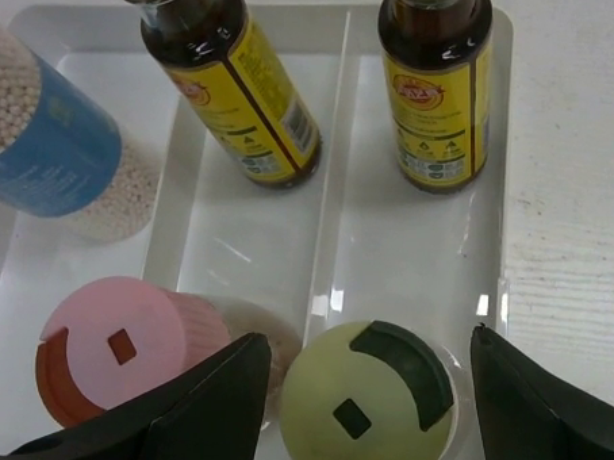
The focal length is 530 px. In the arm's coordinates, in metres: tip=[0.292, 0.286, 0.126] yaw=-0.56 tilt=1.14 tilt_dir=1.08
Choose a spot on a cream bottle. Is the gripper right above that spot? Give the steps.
Cream bottle: pixel (368, 411)
Going straight down, the gripper lands at: (368, 344)
Error right in the picture ~ 0.002 m
Error up in the picture ~ -0.019 m
Picture right, in the arm's axes = (cos(yaw), sin(yaw)) = (cos(-0.56), sin(-0.56)) = (0.847, -0.531)
Picture up, in the arm's axes = (-sin(yaw), cos(yaw)) = (0.531, 0.847)
Move = error right * picture right + error up * picture up = 0.002 * (0.847, -0.531) + (-0.019) * (0.531, 0.847) = (-0.008, -0.017) m
Goal = tip + move = (0.292, 0.286) + (-0.008, -0.017) = (0.284, 0.269) m
Length of the move = sqrt((-0.008)**2 + (-0.017)**2) = 0.019 m
Lined up (within 0.02 m)? 0.019 < 0.02, so yes
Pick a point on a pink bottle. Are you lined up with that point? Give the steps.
Pink bottle: pixel (114, 348)
Going straight down, the gripper lands at: (368, 344)
Error right in the picture ~ -0.071 m
Error up in the picture ~ -0.001 m
Picture right, in the arm's axes = (cos(yaw), sin(yaw)) = (cos(-0.56), sin(-0.56)) = (0.847, -0.531)
Picture up, in the arm's axes = (-sin(yaw), cos(yaw)) = (0.531, 0.847)
Move = error right * picture right + error up * picture up = -0.071 * (0.847, -0.531) + (-0.001) * (0.531, 0.847) = (-0.061, 0.037) m
Goal = tip + move = (0.292, 0.286) + (-0.061, 0.037) = (0.231, 0.323) m
Length of the move = sqrt((-0.061)**2 + 0.037**2) = 0.071 m
Lined up (within 0.02 m)? 0.071 >= 0.02, so no
